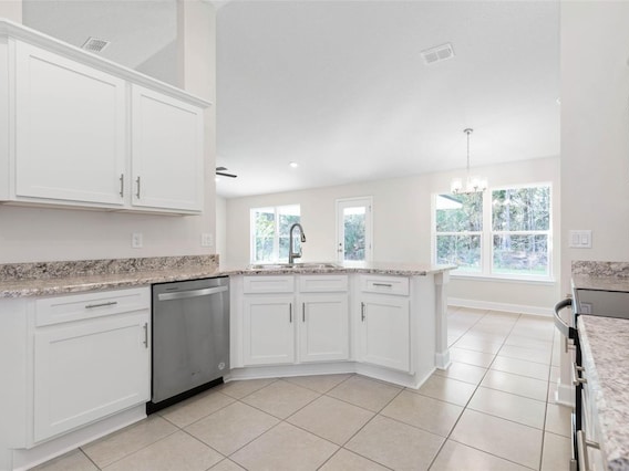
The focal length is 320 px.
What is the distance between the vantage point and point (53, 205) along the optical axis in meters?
1.93

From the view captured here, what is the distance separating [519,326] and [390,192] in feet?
10.3

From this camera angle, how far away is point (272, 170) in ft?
21.4

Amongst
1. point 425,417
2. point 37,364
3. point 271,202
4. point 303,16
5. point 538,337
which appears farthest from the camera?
point 271,202

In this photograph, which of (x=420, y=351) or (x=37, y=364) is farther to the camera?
(x=420, y=351)

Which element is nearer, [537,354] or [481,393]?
[481,393]

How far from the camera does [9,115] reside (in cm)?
173

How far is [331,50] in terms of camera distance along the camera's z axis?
3.32 meters

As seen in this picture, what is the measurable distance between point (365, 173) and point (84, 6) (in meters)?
4.58

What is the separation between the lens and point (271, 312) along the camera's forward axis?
260 cm

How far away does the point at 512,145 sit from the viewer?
460 cm

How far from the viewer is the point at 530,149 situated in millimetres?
4637

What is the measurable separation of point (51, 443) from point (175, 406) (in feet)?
2.18

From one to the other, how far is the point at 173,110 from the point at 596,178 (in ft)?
9.93

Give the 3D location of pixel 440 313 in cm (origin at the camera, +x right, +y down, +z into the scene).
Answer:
(113, 70, 286)

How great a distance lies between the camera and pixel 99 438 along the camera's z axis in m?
1.84

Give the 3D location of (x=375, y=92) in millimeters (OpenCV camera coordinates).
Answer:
(756, -1767, 3918)

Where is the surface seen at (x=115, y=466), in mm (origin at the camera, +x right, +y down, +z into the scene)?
(-1008, 1170, 1612)

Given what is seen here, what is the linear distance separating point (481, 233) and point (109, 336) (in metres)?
5.36

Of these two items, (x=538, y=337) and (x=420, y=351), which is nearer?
(x=420, y=351)

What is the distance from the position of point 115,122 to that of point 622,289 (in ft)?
9.96

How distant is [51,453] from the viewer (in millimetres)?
1689

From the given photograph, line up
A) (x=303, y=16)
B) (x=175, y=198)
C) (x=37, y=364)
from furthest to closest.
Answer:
(x=303, y=16) > (x=175, y=198) > (x=37, y=364)
